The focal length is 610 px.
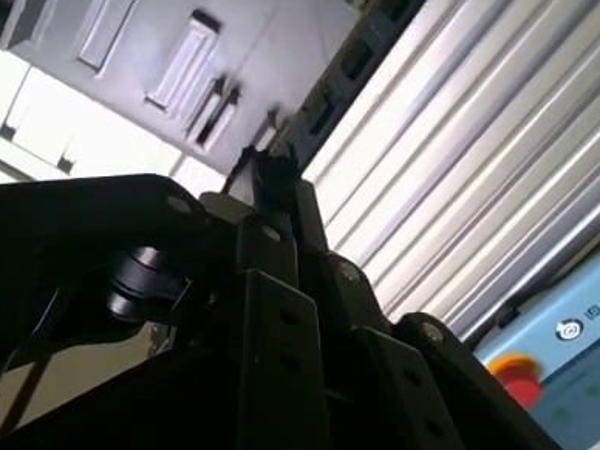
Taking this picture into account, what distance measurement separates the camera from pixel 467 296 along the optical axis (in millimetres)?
434

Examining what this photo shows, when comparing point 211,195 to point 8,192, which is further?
point 211,195

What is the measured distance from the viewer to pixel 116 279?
10.1cm

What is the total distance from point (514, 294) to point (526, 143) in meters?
0.112

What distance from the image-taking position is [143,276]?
102 millimetres

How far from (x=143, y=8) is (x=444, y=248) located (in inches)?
9.52

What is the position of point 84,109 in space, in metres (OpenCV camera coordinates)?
(-0.129, -0.069, 0.357)

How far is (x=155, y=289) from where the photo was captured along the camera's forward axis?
10.4 centimetres

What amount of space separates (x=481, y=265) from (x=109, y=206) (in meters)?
0.360

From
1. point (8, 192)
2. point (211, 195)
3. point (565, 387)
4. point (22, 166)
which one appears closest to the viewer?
point (8, 192)

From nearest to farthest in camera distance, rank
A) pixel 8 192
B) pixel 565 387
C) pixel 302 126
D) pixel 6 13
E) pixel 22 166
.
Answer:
pixel 8 192
pixel 302 126
pixel 6 13
pixel 22 166
pixel 565 387

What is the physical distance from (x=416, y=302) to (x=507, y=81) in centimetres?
16.0

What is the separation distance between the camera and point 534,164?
1.279ft

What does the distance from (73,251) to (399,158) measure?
12.34 inches

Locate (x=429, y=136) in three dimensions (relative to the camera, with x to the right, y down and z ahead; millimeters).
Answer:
(78, -53, 377)

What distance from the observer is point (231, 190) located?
0.167 meters

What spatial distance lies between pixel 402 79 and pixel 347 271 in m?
0.257

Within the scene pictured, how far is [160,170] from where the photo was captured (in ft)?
1.243

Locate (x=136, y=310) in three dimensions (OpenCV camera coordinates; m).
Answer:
(-0.028, 0.015, 0.104)

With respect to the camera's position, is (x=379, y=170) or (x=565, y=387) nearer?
(x=379, y=170)

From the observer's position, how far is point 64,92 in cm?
35.0

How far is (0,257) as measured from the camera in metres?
0.077

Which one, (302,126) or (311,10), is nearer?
(302,126)
